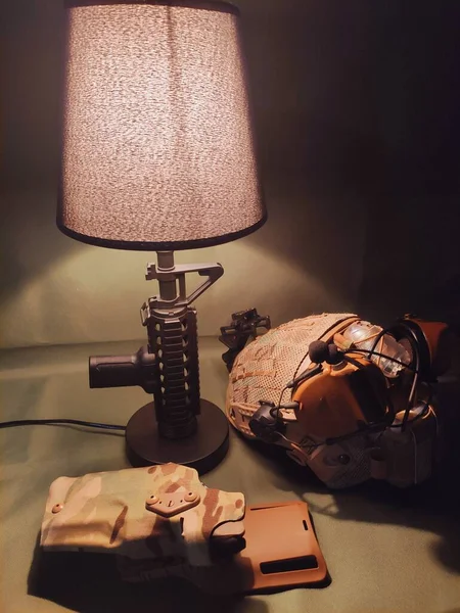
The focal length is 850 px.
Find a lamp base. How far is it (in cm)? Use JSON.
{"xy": [178, 449], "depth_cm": 116.7}
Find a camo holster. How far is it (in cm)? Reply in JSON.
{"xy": [147, 521], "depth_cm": 97.8}
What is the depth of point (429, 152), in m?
1.357
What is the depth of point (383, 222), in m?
1.414
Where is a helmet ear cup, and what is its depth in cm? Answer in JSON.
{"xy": [425, 344], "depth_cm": 107.2}
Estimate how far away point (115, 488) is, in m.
1.023
